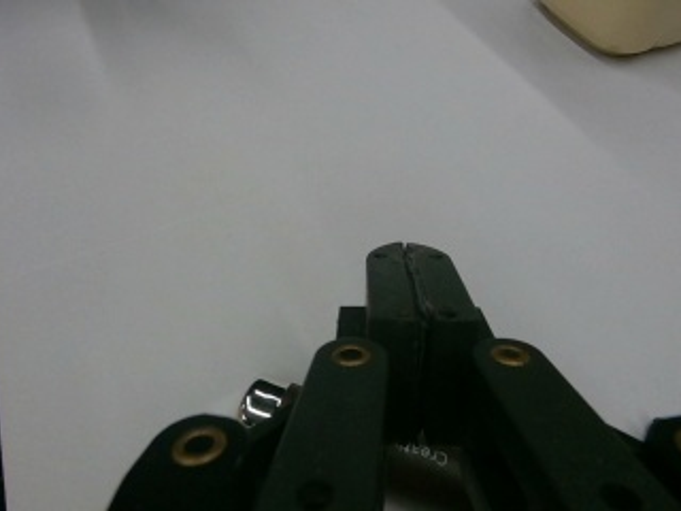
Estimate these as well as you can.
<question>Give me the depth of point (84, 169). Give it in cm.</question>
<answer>I'd estimate 19.3 cm.</answer>
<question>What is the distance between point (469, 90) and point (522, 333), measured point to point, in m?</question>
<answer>About 0.130 m, straight-line.</answer>
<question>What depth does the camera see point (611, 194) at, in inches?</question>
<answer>I'd estimate 7.4 in.</answer>
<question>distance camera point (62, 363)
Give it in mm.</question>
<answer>Close to 148 mm.</answer>
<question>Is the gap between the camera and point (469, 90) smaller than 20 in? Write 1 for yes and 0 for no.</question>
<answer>1</answer>
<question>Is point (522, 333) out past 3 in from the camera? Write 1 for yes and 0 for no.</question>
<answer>1</answer>
